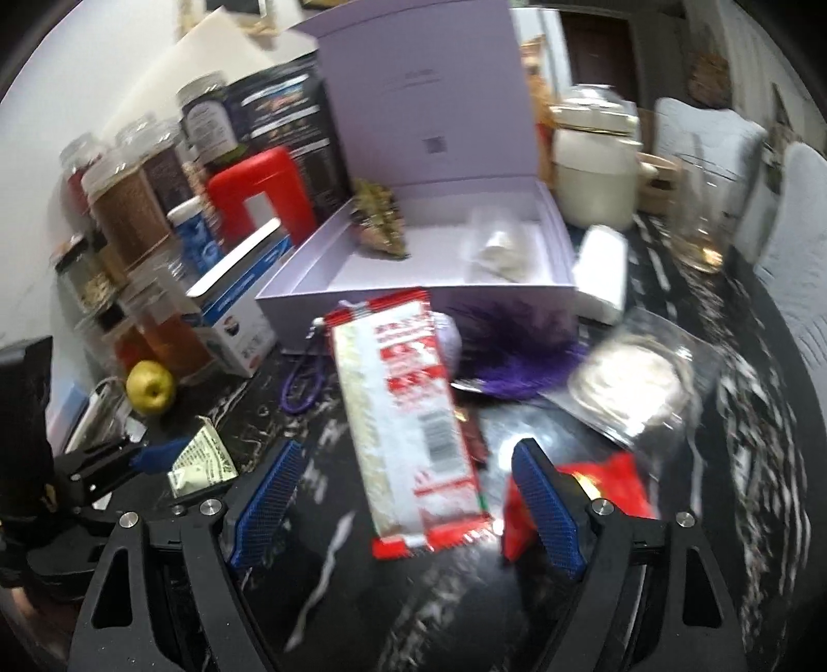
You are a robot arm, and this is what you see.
Estimate the camera-relative 3D coordinates of the long red-and-white packet. Units: metres. Axes: x right, y down, z forward.
(0.000, 0.036, 0.148)
